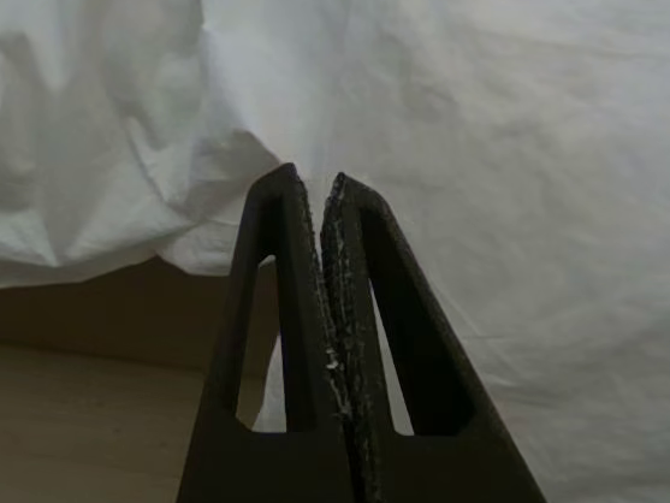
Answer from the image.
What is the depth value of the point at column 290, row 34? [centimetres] 37cm.
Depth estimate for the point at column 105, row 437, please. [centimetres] 80cm.
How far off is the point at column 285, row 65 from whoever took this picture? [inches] 14in.
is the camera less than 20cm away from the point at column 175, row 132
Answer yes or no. No.
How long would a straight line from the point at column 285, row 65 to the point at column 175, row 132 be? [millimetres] 104mm.
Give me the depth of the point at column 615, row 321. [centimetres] 36cm.
